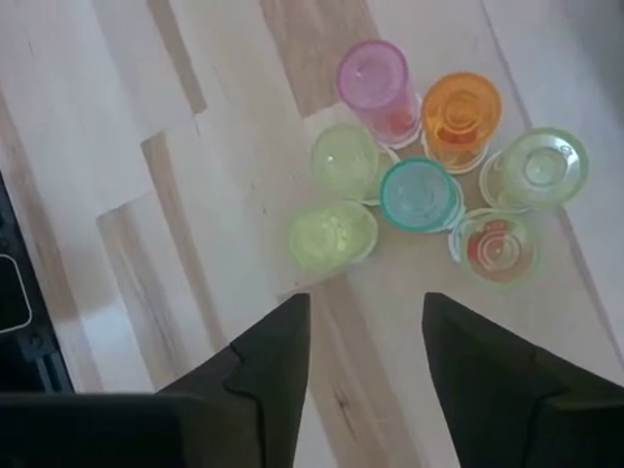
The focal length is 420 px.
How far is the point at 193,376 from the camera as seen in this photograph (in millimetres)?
65

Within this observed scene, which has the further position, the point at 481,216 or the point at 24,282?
the point at 24,282

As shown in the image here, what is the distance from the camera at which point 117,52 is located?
227 mm

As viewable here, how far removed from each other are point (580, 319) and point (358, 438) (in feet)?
0.363

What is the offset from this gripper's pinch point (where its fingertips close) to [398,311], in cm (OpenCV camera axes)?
(2.4, 1.5, 8.0)

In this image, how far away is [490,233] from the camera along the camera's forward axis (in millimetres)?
172

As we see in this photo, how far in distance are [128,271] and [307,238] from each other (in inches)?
5.30

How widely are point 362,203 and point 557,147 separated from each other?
0.057 meters

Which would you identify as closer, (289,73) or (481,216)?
(481,216)

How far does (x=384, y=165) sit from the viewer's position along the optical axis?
129 millimetres

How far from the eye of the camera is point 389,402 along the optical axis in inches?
7.52

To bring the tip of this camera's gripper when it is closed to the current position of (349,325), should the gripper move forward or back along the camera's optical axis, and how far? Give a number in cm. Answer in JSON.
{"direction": "forward", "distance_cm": 8.7}

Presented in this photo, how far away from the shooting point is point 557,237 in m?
0.167

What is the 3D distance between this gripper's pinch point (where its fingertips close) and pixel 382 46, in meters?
0.078

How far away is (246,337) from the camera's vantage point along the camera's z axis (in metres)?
0.080

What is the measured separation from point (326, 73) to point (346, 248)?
0.097 m

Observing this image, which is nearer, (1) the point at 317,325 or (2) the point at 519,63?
(2) the point at 519,63

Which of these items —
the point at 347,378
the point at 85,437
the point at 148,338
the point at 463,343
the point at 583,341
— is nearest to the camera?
the point at 85,437

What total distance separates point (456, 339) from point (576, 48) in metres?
0.144

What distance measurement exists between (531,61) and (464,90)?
2.85 inches

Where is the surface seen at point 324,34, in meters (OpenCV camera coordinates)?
(0.006, -0.091, 0.193)

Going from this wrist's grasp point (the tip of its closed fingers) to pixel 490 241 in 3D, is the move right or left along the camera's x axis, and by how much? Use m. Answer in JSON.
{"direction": "right", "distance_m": 0.059}

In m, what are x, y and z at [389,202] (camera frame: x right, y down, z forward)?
(0.023, -0.010, 0.127)

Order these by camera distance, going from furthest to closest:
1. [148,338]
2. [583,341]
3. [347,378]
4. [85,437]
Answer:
[148,338]
[347,378]
[583,341]
[85,437]

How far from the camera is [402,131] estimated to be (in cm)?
17.1

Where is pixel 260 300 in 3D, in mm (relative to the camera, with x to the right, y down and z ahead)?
(-25, 33, 207)

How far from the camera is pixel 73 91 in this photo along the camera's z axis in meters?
0.237
